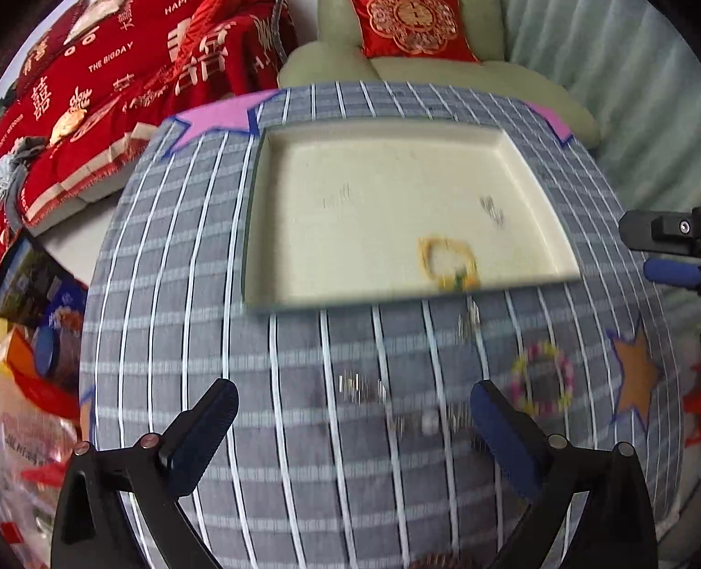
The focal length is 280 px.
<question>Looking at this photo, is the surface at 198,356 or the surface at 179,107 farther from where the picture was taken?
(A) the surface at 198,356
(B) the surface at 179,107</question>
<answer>(B) the surface at 179,107</answer>
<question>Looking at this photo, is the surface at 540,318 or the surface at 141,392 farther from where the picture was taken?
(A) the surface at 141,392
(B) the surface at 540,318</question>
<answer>(B) the surface at 540,318</answer>
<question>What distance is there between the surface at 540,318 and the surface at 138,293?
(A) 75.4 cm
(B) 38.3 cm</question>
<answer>(B) 38.3 cm</answer>
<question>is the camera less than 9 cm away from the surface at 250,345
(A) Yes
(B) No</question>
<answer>(B) No</answer>
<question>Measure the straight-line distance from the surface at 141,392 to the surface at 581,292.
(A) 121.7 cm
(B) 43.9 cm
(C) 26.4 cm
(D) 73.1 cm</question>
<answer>(B) 43.9 cm</answer>
